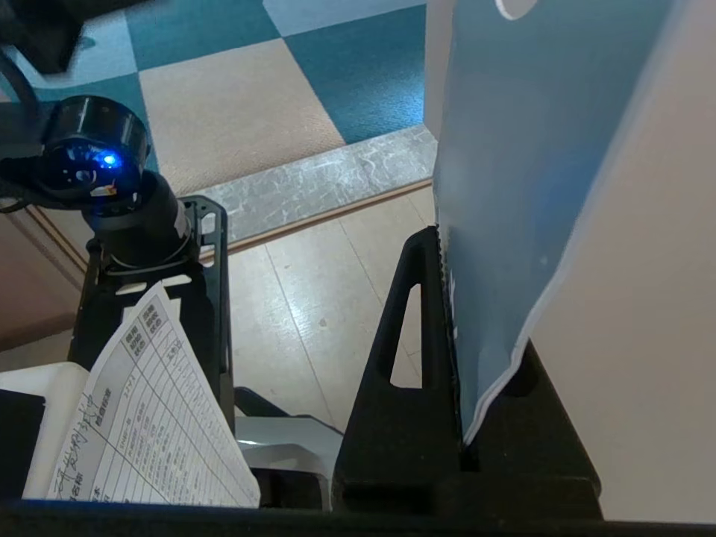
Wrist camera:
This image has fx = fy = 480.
In the comparison between point (216, 327) and point (367, 75), the closer to the camera is point (216, 327).
The image puts point (321, 178) at a depth of 136.5 centimetres.
The camera is separated from point (283, 322) by 112.3 centimetres.
The Euclidean distance from point (216, 327) to point (321, 178) measures 92.7 centimetres.
The range from the camera to point (121, 139) is 42.4 centimetres.
Point (587, 278) is at a depth of 54.0 centimetres.
From the viewpoint of this photo, point (397, 218) is 127.5 centimetres away.
Point (587, 278) and point (367, 75) sit about 135.2 centimetres from each other.
